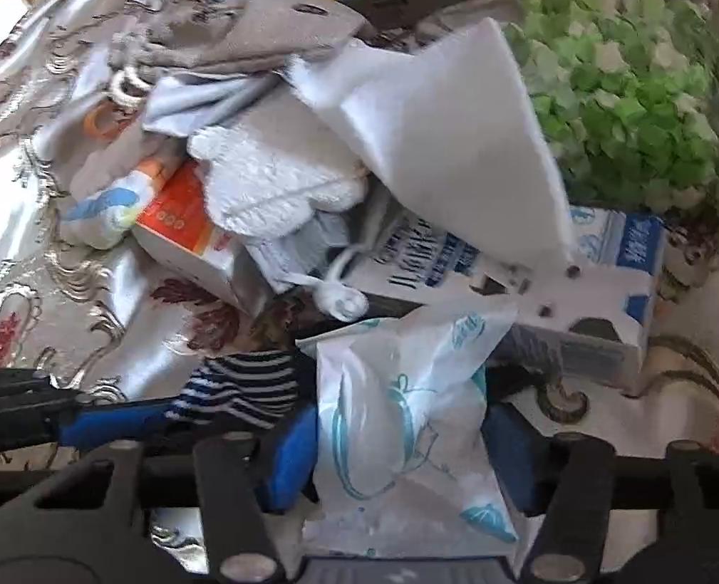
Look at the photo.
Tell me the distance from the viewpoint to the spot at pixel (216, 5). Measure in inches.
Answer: It's roughly 8.9 inches from the lens.
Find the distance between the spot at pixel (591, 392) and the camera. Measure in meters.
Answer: That's 0.171 meters.
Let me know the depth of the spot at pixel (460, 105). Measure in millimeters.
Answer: The spot at pixel (460, 105) sits about 160 millimeters away.
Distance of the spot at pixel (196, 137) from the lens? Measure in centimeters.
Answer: I'd estimate 22.0 centimeters.
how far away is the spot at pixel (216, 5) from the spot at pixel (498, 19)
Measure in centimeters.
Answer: I get 13.7 centimeters.
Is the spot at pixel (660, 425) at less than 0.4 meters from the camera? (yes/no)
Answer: yes
